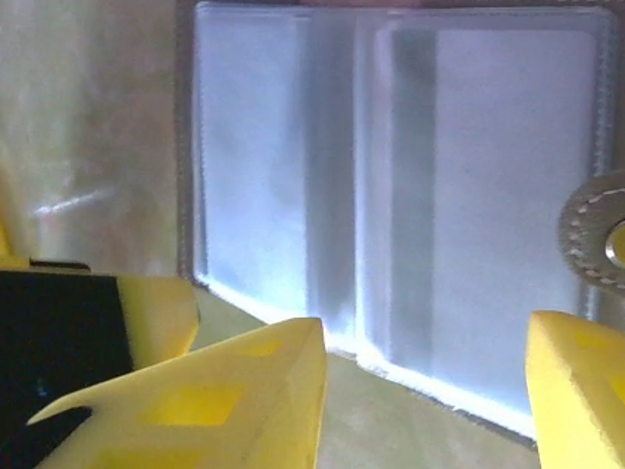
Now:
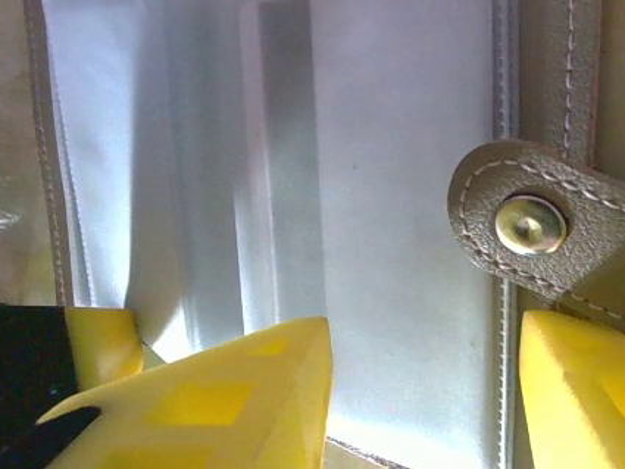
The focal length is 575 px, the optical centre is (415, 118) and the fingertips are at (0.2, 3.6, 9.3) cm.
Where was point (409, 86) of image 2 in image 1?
[520, 109]
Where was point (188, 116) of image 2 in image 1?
[320, 120]
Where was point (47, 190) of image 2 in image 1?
[179, 173]
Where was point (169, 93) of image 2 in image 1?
[304, 99]
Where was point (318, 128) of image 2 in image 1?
[437, 138]
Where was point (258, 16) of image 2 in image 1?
[390, 42]
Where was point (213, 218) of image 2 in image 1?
[336, 206]
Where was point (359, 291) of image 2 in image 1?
[464, 273]
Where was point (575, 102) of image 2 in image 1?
out of view
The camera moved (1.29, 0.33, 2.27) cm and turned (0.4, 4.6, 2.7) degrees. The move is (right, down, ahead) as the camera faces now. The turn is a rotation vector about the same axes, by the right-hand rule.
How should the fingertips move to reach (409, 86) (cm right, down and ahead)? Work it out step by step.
Match in image 1: (520, 109)
Lens distortion: small
Corrected for the turn = (520, 109) rotated by (-0.4, -4.6, -2.7) degrees = (472, 109)
Shift in x = 472 - 409 = 63 px
Pixels from centre = 472 - 415 = 57 px
Depth = (focal length * move right - pixels from centre * move ahead) / shift = (575 * 1.29 - 57 * 2.27) / 63 = (741.75 - 129.39) / 63 = 612.36 / 63 = 9.7 cm
Right of the camera = (x - centre x) * depth / focal length = (409 - 415) * 9.7 / 575 = -0.1 cm
Down from the camera = (y - centre y) * depth / focal length = (86 - 118) * 9.7 / 575 = -0.5 cm
Offset = (right, down, depth) - fingertips = (-0.1, -0.5, 9.7) - (0.2, 3.6, 9.3) = (-0.3, -4.1, 0.4) cm
Would closing now pinch that exact spot? no
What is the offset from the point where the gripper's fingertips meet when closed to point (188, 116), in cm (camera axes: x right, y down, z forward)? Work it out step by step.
Match in image 1: (320, 120)
Lens distortion: small
Corrected for the turn = (320, 120) rotated by (-0.4, -4.6, -2.7) degrees = (272, 130)
Shift in x = 272 - 188 = 84 px
Pixels from centre = 272 - 415 = -143 px
Depth = (focal length * move right - pixels from centre * move ahead) / shift = (575 * 1.29 - (-143) * 2.27) / 84 = (741.75 - (-324.61)) / 84 = 1066.36 / 84 = 12.7 cm
Right of the camera = (x - centre x) * depth / focal length = (188 - 415) * 12.7 / 575 = -5.0 cm
Down from the camera = (y - centre y) * depth / focal length = (116 - 118) * 12.7 / 575 = 0.0 cm
Offset = (right, down, depth) - fingertips = (-5.0, 0.0, 12.7) - (0.2, 3.6, 9.3) = (-5.2, -3.6, 3.4) cm
Would closing now pinch that exact spot? no
